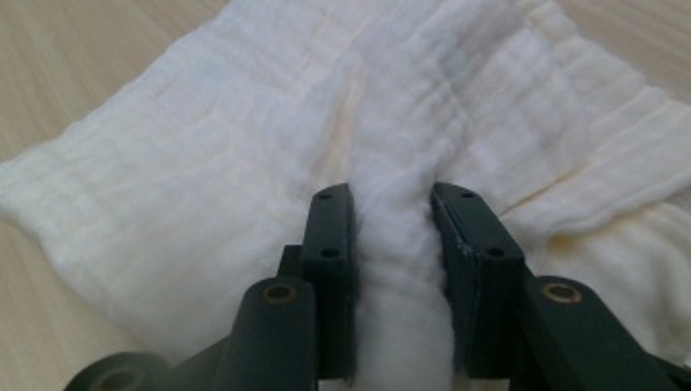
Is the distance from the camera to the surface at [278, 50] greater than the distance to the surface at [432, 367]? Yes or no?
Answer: yes
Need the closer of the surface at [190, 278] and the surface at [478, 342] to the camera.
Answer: surface at [478, 342]
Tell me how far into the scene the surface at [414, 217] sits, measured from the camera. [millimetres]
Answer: 94
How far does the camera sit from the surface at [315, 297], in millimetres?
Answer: 69
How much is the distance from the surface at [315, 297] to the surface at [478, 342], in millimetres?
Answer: 29
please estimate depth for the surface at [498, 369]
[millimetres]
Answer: 75
